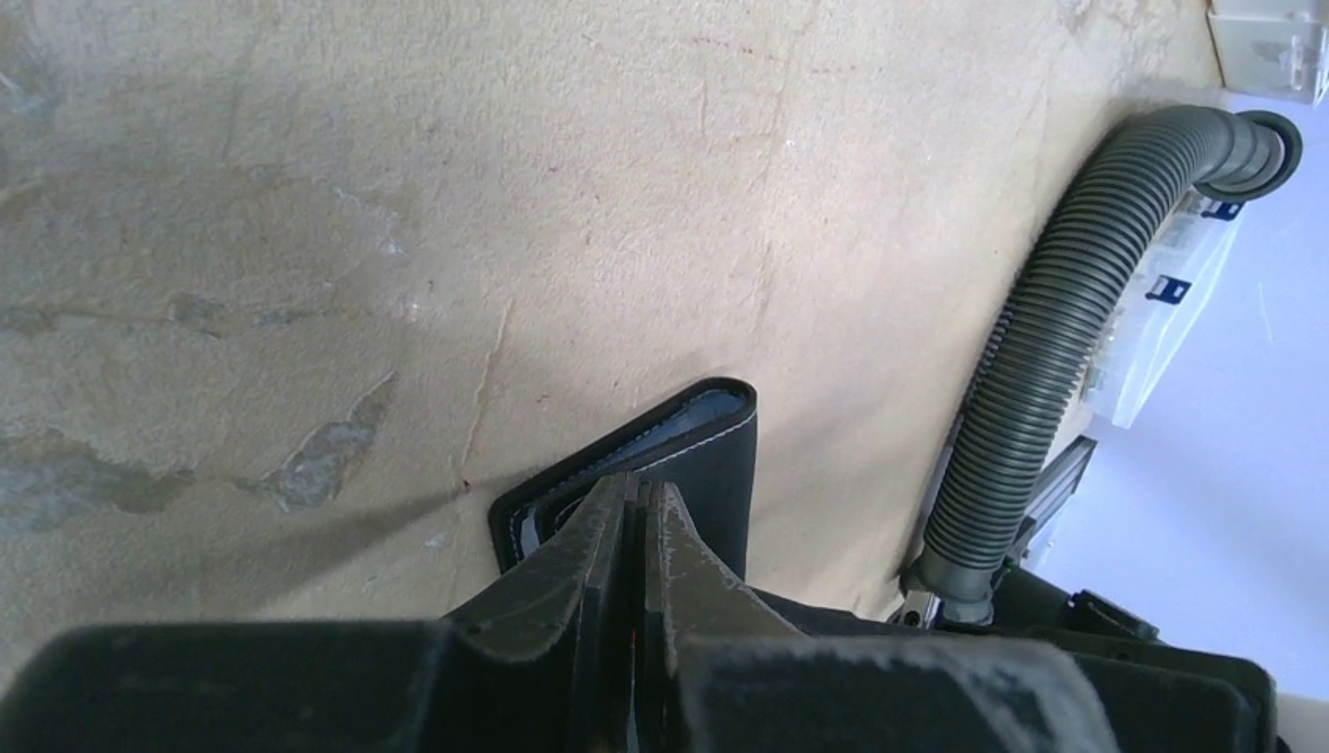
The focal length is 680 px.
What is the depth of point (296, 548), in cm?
12.2
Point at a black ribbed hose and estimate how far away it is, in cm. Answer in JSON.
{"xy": [1229, 152], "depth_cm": 40.4}
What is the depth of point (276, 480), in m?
0.115
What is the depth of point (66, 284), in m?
0.085
